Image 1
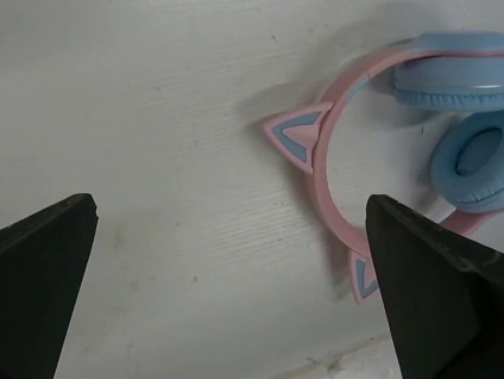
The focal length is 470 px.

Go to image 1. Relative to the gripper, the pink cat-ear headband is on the right.
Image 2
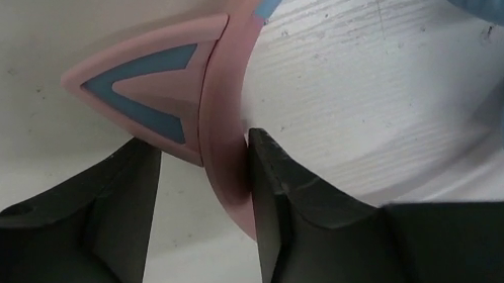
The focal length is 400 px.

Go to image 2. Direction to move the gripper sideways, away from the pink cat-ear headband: right.
